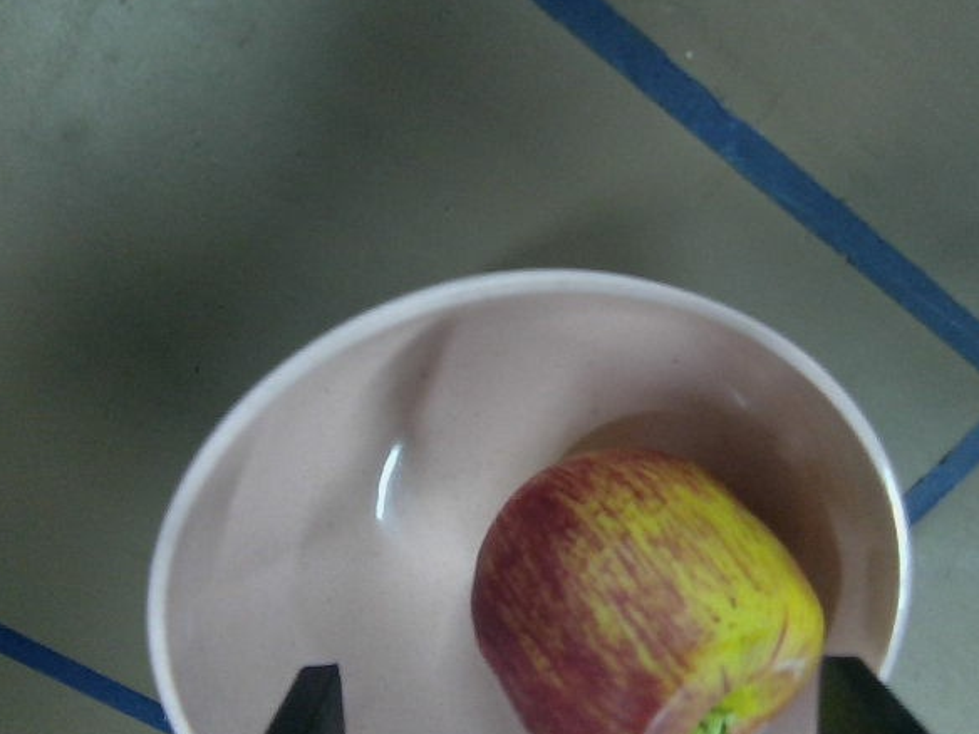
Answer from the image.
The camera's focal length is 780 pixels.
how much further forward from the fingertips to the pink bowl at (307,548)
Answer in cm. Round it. 4 cm
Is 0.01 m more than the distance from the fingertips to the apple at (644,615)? nope
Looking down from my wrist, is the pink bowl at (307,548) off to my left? yep
